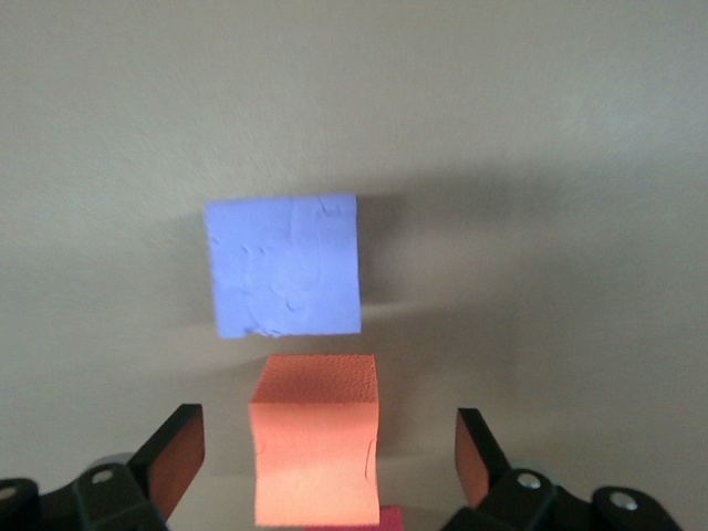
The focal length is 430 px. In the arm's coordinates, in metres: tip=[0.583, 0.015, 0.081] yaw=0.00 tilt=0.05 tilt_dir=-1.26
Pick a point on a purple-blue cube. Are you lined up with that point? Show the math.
Purple-blue cube: at (285, 267)
Spot straight below the gripper: (333, 399)
Error right in the image ≈ -0.019 m
Error up in the image ≈ 0.061 m
Image right, in the arm's axes = (cos(yaw), sin(yaw)) = (cos(0.00), sin(0.00)) = (1.000, 0.000)
Image up, in the arm's axes = (-sin(yaw), cos(yaw)) = (0.000, 1.000)
Move = error right * image right + error up * image up = -0.019 * (1.000, 0.000) + 0.061 * (0.000, 1.000) = (-0.019, 0.061) m
New position = tip + move = (0.583, 0.015) + (-0.019, 0.061) = (0.564, 0.076) m
Distance to move = sqrt((-0.019)^2 + 0.061^2) = 0.064 m
Lined up (within 0.02 m)? 0.064 >= 0.02, so no
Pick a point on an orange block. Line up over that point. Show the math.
Orange block: at (315, 454)
Spot straight below the gripper: (333, 399)
Error right in the image ≈ -0.009 m
Error up in the image ≈ -0.024 m
Image right, in the arm's axes = (cos(yaw), sin(yaw)) = (cos(0.00), sin(0.00)) = (1.000, 0.000)
Image up, in the arm's axes = (-sin(yaw), cos(yaw)) = (0.000, 1.000)
Move = error right * image right + error up * image up = -0.009 * (1.000, 0.000) + (-0.024) * (0.000, 1.000) = (-0.009, -0.024) m
New position = tip + move = (0.583, 0.015) + (-0.009, -0.024) = (0.574, -0.009) m
Distance to move = sqrt((-0.009)^2 + (-0.024)^2) = 0.026 m
Lined up before moving (within 0.02 m)? 0.026 >= 0.02, so no
